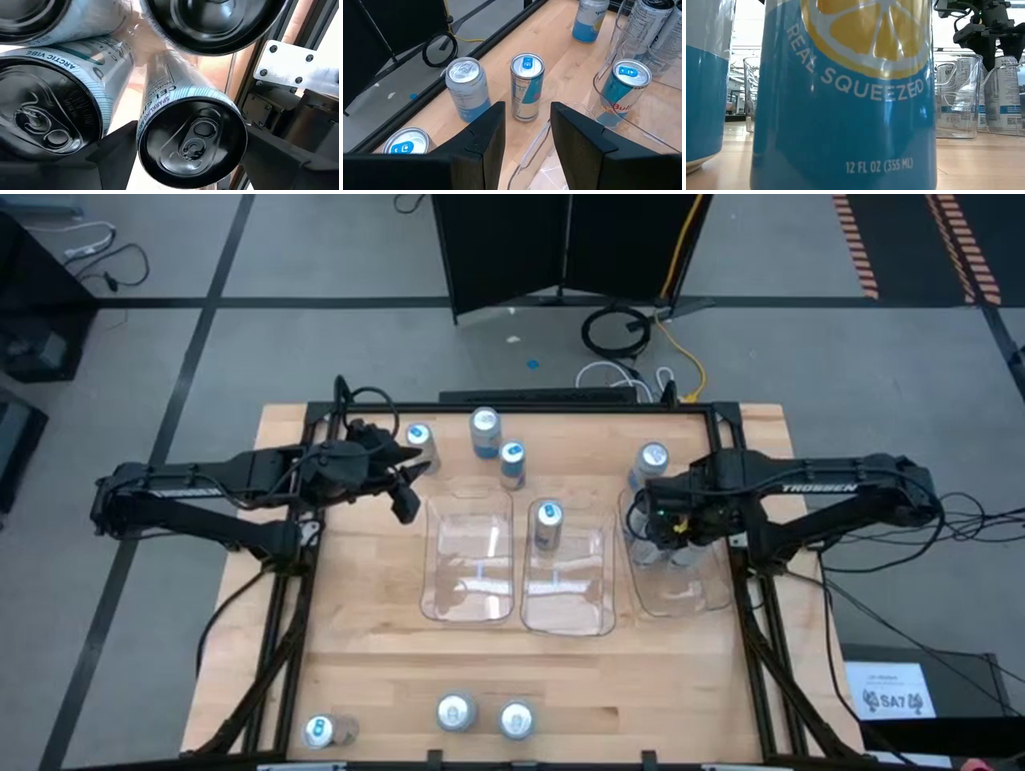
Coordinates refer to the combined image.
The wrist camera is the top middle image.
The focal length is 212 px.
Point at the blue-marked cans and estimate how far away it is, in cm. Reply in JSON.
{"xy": [526, 86], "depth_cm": 31.9}
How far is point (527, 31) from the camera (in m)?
0.586
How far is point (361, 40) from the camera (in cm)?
143.8
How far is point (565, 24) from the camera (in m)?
0.604
